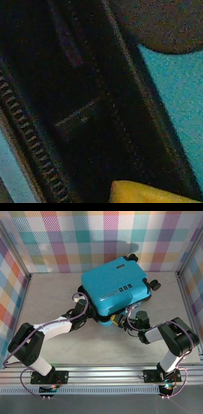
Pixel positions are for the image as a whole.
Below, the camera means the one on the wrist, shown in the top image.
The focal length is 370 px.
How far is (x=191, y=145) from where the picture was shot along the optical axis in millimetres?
83

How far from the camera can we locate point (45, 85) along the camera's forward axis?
3.69 inches

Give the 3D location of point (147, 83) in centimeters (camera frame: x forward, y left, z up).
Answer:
(8.2, -1.0, 0.4)

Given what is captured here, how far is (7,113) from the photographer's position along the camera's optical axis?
0.083m

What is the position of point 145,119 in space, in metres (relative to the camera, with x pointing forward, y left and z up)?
(0.084, -0.009, -0.004)

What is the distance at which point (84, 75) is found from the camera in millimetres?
93

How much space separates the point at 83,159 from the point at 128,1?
0.041m

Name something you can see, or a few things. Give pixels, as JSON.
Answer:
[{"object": "black zipper band", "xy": [11, 110]}]

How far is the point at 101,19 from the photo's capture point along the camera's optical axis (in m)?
0.080

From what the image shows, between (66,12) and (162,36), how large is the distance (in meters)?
0.030

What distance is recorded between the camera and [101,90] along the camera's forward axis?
9.2 centimetres

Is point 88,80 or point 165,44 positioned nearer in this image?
point 165,44

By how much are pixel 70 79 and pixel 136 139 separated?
22mm

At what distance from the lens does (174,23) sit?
0.068 metres

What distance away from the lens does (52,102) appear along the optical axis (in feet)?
0.303
